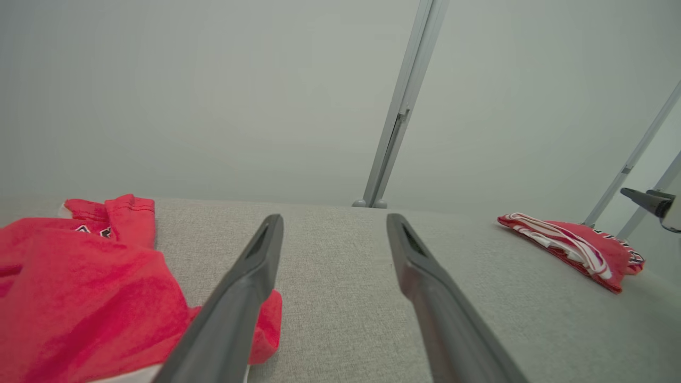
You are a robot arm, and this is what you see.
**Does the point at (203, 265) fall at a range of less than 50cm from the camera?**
Yes.

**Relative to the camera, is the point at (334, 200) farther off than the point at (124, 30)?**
Yes.

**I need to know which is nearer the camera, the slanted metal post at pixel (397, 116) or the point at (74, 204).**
The point at (74, 204).

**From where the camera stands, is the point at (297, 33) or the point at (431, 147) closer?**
The point at (297, 33).

